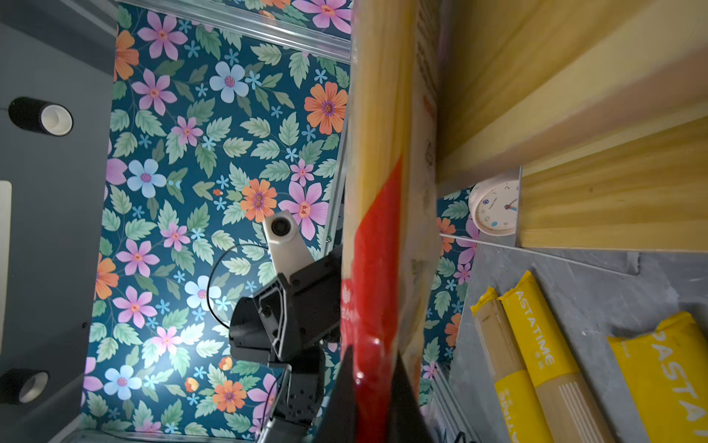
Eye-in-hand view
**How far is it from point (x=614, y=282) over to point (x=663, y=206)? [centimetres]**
22.4 centimetres

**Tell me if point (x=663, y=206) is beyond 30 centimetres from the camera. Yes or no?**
no

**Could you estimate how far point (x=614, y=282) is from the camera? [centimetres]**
32.8 centimetres

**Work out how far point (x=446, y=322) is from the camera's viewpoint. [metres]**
0.741 metres

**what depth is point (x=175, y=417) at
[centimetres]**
66.9 centimetres

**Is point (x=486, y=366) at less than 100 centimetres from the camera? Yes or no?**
yes

